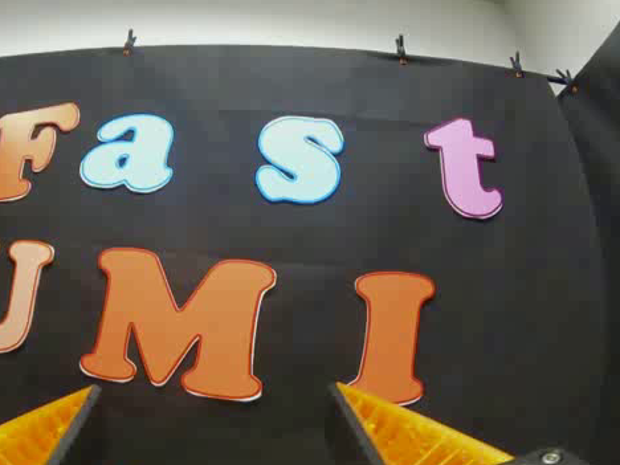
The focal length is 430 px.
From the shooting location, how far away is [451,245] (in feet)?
2.675

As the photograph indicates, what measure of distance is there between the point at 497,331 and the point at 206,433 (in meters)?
0.559

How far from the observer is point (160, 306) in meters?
0.716

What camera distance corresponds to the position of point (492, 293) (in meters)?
0.783

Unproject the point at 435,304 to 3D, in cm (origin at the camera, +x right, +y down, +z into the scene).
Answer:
(23.3, 14.9, 76.5)

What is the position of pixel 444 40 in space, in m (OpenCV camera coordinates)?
(0.725, -1.070, 1.915)

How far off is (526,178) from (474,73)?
1.201 feet

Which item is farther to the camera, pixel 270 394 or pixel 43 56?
pixel 43 56

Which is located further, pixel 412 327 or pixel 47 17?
pixel 47 17

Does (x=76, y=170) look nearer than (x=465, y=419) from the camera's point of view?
No

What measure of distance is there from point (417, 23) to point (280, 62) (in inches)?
53.05

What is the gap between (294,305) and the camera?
74.1cm

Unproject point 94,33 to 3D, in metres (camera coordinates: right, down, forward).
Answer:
(-0.929, -1.037, 1.587)

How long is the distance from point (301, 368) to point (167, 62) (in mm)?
884

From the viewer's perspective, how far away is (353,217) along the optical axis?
822mm

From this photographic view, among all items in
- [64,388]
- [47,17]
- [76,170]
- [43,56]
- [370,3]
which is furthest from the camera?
[370,3]

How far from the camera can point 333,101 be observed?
95.1 centimetres

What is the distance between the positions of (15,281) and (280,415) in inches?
23.27

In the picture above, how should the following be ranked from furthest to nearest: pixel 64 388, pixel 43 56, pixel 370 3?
pixel 370 3
pixel 43 56
pixel 64 388

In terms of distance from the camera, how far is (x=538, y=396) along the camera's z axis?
710mm

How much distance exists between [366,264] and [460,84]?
0.616 m

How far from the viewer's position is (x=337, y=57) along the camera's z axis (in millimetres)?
1015

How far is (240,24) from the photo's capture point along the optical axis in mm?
1726
